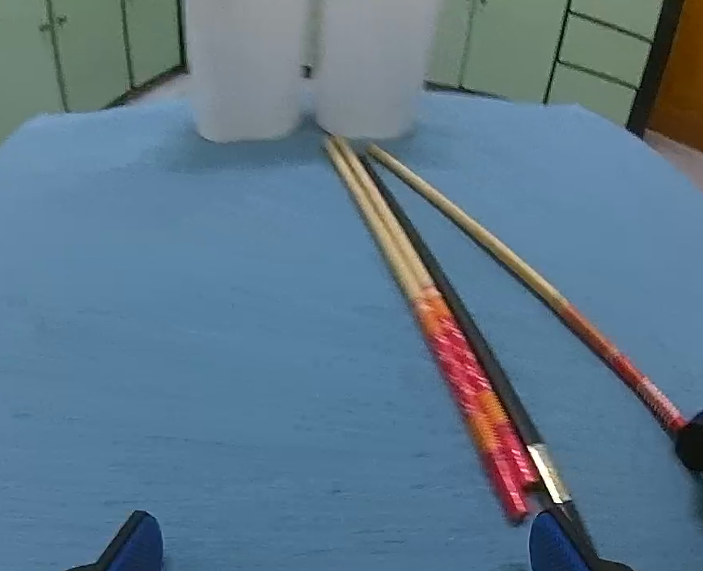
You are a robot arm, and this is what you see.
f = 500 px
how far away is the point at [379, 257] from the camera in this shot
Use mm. 210mm
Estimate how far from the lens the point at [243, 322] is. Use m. 0.175m
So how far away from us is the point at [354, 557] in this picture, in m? 0.112m
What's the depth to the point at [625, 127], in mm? 1863mm
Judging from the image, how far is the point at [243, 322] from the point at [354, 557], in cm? 9.3cm
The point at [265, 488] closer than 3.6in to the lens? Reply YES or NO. NO
